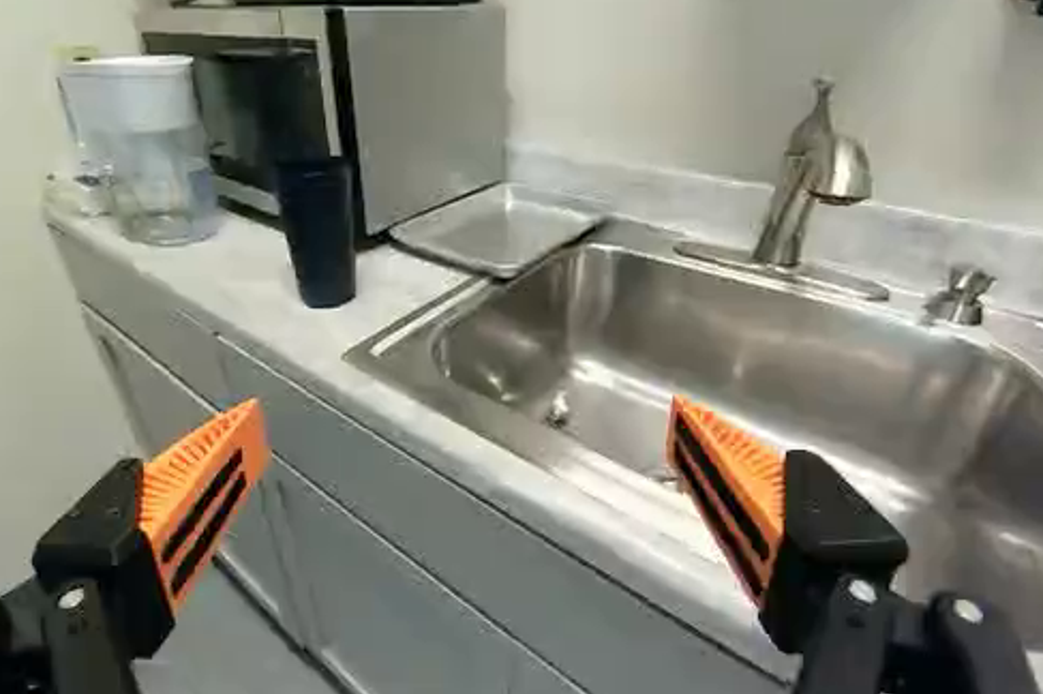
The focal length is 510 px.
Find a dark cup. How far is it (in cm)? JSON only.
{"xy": [311, 187], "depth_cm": 53.0}
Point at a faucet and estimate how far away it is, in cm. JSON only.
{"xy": [825, 168], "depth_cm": 46.4}
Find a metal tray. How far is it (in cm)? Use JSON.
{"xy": [502, 230], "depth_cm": 82.4}
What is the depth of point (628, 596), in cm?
35.3
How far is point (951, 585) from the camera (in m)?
0.483
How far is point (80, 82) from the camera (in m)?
0.659
